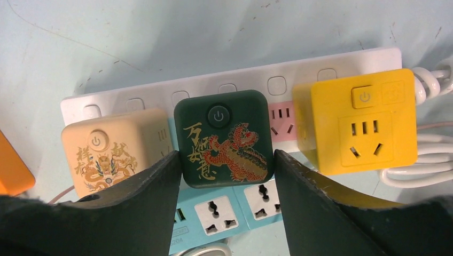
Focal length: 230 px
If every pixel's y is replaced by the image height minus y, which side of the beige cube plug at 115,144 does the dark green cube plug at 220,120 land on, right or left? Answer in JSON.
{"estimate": "right"}
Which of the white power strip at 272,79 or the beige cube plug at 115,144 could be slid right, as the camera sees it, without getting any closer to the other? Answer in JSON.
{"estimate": "the white power strip"}
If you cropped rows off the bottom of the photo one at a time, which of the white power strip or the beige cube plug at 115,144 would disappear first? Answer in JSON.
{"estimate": "the beige cube plug"}
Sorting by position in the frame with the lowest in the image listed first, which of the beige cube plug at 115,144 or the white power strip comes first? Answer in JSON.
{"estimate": "the beige cube plug"}
